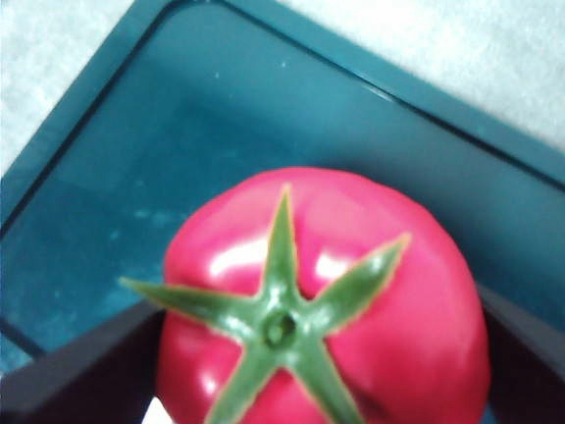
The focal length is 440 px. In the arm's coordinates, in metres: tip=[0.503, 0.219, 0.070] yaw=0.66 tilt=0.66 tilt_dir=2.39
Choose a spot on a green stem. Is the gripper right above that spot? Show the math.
Green stem: pixel (280, 324)
Spot straight below the gripper: (325, 293)
Offset right in the image ~ -0.003 m
Offset up in the image ~ -0.008 m
Image right, in the arm's axes = (cos(yaw), sin(yaw)) = (cos(0.66), sin(0.66)) = (0.790, 0.613)
Image up, in the arm's axes = (-sin(yaw), cos(yaw)) = (-0.613, 0.790)
Move = offset right * image right + offset up * image up = -0.003 * (0.790, 0.613) + (-0.008) * (-0.613, 0.790) = (0.003, -0.008) m
Goal = tip + move = (0.503, 0.219) + (0.003, -0.008) = (0.506, 0.211) m
Distance to move = sqrt(0.003**2 + (-0.008)**2) = 0.009 m
Lined up (within 0.02 m)? 0.009 < 0.02, so yes
